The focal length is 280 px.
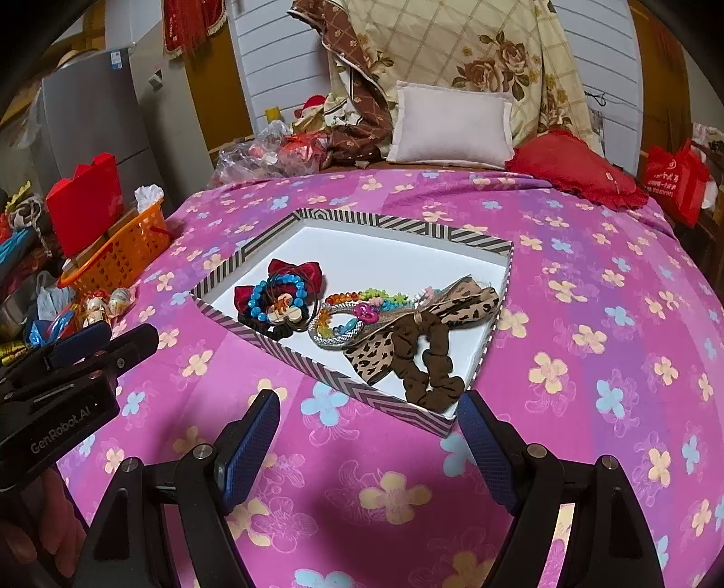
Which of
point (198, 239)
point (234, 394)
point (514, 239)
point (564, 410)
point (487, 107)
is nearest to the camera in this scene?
point (564, 410)

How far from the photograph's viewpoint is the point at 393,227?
1.157 ft

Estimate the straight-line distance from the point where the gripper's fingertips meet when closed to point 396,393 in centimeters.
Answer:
8.7

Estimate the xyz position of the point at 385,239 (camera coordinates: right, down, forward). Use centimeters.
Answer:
(2.9, -11.2, 37.1)

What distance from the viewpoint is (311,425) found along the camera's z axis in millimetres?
205

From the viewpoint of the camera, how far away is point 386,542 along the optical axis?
0.14m

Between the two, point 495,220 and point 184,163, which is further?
point 184,163

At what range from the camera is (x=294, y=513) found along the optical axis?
0.510 ft

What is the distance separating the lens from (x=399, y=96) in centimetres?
75.9

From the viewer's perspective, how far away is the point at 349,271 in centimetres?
33.2

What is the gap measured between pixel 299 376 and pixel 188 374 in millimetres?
136

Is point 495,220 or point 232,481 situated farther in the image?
point 495,220

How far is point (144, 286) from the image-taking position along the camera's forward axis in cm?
40.5

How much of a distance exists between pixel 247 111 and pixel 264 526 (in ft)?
4.79

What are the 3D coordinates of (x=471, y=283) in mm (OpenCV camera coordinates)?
(92, -32, 227)

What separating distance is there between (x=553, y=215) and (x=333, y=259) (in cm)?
39.7

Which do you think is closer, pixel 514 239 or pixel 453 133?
pixel 514 239

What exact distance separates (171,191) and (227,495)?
1.95 meters

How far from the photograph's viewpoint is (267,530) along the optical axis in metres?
0.15

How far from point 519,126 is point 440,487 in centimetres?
106.2

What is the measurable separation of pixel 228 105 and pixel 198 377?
137.4 centimetres

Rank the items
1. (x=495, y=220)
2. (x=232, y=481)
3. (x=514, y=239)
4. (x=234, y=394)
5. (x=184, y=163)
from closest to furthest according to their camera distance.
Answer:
1. (x=232, y=481)
2. (x=234, y=394)
3. (x=514, y=239)
4. (x=495, y=220)
5. (x=184, y=163)

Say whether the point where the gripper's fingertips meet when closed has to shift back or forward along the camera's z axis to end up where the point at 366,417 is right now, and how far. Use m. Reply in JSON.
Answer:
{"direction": "forward", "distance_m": 0.075}

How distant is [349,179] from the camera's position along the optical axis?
58.9 cm

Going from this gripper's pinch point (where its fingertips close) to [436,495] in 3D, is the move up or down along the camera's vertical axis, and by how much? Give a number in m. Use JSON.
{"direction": "down", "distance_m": 0.078}

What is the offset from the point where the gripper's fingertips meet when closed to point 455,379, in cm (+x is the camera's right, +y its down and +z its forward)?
(6.5, 0.5, 6.1)

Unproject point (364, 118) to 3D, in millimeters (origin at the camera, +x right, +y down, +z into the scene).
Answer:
(2, -690, 765)
